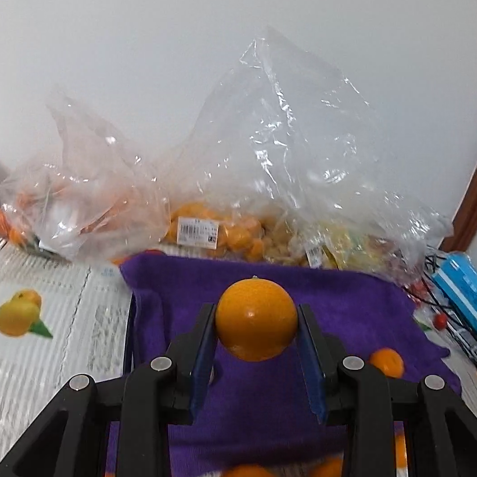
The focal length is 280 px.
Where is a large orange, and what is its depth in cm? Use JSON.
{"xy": [256, 319], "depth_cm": 10.2}
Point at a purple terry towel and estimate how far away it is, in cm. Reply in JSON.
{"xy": [256, 416], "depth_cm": 19.7}
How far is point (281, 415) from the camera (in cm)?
20.4
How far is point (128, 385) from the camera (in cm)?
6.5
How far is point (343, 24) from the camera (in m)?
0.333
